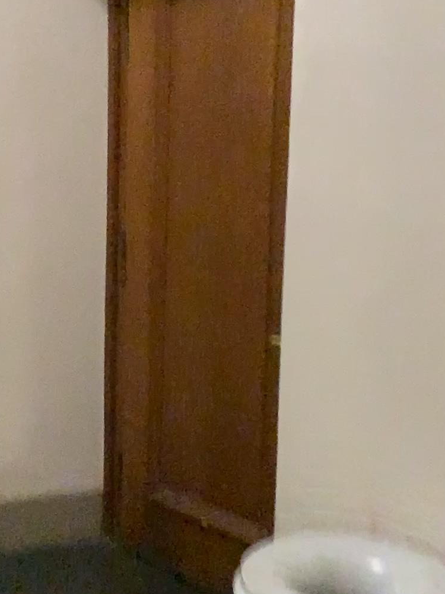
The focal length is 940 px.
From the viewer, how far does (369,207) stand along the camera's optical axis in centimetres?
213

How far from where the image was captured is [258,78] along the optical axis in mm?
3162

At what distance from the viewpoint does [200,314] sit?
341 cm

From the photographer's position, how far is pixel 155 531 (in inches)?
146

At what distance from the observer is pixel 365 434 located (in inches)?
85.5

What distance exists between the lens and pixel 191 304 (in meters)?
3.45

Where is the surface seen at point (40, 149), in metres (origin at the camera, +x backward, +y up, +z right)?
(-3.63, 0.57, -0.70)

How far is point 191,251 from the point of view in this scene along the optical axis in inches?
135

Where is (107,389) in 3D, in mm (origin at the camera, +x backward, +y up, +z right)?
(-3860, -380, -474)

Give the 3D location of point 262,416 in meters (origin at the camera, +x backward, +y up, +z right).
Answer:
(-3.21, -0.41, 0.14)

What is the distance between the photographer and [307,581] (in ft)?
6.63

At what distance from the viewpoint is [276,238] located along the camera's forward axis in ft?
10.3
